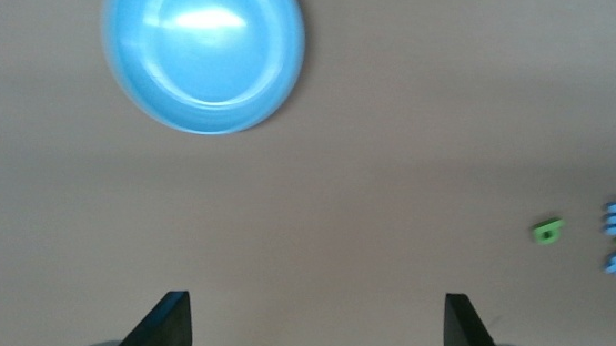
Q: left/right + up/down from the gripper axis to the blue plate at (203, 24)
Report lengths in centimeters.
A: 13.6cm to the left and 17.1cm up.
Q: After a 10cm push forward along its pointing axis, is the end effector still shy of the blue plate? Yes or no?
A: Yes
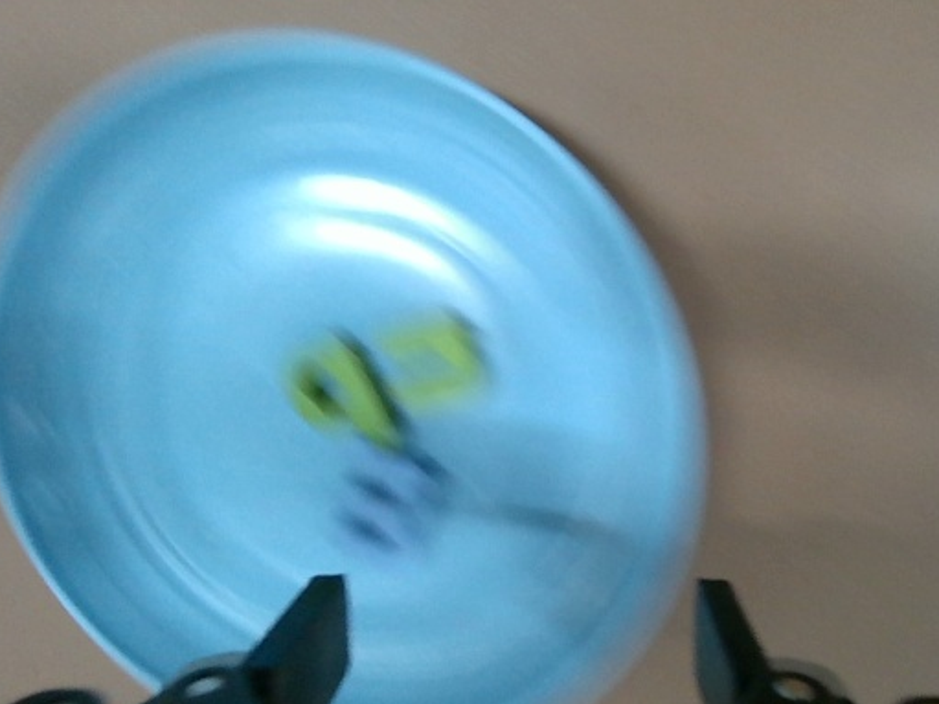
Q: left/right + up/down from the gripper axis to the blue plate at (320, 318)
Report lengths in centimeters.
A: 5.8cm to the left and 7.0cm up.
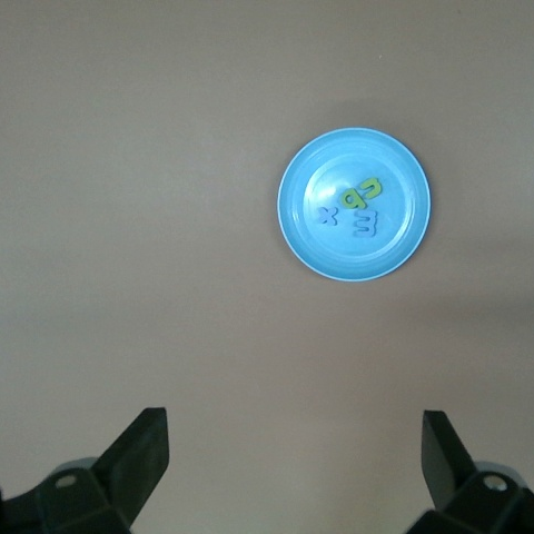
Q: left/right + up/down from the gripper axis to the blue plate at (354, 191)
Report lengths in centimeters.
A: 5.3cm to the right and 13.2cm up.
